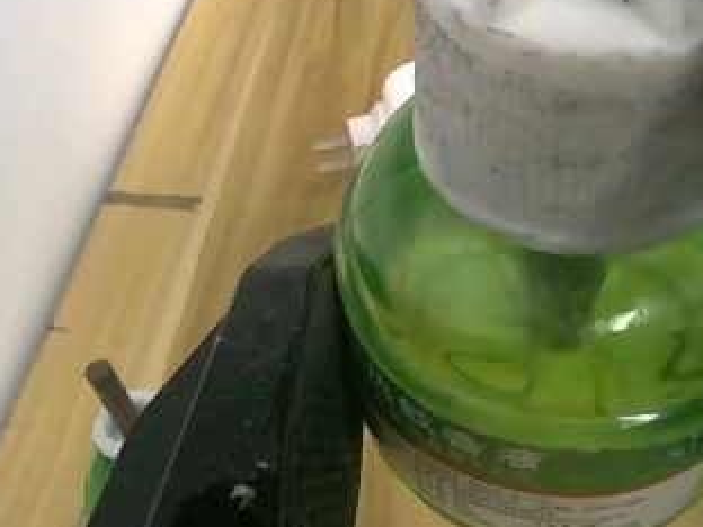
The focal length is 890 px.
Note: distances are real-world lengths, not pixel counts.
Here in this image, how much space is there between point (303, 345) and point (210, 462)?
0.012m

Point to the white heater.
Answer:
[370,120]

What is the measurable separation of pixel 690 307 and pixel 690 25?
2.4cm

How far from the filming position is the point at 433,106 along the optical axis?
6.2 centimetres

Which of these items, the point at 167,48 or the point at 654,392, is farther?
the point at 167,48

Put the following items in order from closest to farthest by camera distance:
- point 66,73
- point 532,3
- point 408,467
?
point 532,3 < point 408,467 < point 66,73

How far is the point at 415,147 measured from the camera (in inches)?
2.66

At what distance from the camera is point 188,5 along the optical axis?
542 mm

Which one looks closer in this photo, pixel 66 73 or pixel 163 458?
pixel 163 458

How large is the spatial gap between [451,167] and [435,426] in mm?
23

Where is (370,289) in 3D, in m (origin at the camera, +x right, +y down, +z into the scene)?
(0.002, 0.002, 0.075)

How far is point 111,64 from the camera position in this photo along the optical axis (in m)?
0.456

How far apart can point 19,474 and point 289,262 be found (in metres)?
0.298

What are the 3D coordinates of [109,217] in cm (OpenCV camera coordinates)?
(-11.0, -2.2, 43.0)

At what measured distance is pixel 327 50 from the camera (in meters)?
0.484

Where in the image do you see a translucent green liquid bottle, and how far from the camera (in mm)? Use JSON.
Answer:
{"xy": [566, 372], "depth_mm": 68}

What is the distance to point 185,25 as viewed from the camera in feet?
1.717

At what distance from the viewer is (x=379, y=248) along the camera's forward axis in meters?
0.074

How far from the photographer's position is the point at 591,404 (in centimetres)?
6.8
